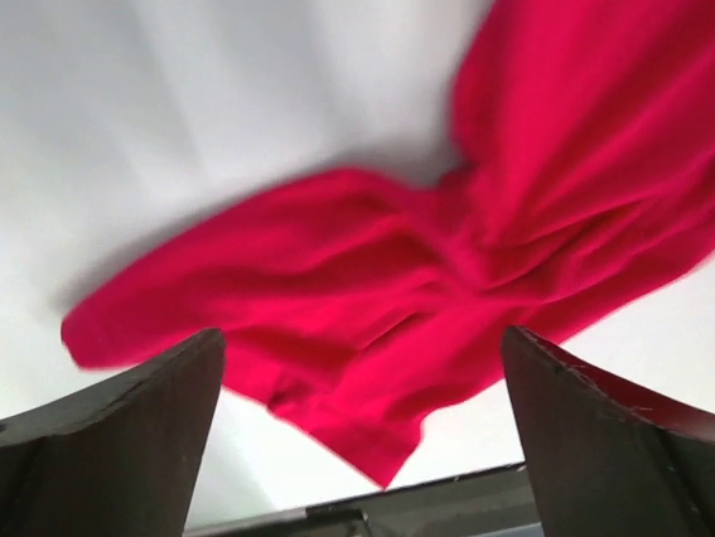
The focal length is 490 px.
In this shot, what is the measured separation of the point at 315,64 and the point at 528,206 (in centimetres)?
10.1

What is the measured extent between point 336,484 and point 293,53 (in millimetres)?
311

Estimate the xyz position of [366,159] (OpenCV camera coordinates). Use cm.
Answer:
(0.3, -4.1, 18.8)

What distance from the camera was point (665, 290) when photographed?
261 mm

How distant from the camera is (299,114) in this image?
6.83 inches

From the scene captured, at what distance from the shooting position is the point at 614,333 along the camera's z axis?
11.08 inches

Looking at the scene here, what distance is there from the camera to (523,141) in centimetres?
17.9

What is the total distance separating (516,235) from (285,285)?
9.9 centimetres

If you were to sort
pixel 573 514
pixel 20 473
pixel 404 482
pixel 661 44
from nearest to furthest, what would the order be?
pixel 20 473 < pixel 573 514 < pixel 661 44 < pixel 404 482

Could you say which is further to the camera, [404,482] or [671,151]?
[404,482]

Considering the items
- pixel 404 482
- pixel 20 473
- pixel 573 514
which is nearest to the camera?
pixel 20 473

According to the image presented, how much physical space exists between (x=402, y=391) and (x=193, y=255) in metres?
0.144

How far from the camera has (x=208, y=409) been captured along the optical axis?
0.443 feet

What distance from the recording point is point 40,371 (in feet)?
0.807

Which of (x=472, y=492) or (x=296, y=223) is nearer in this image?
(x=296, y=223)

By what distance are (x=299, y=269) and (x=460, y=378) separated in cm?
12.7

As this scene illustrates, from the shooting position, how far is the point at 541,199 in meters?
0.198

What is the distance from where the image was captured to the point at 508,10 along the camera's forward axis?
151 millimetres

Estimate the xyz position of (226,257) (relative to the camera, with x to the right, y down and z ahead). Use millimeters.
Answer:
(-53, -4, 200)

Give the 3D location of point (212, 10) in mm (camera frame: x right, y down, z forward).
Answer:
(-44, -77, 149)

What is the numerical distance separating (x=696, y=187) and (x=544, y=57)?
3.67 inches

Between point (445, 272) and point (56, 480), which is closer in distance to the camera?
point (56, 480)

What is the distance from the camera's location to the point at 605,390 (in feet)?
0.301
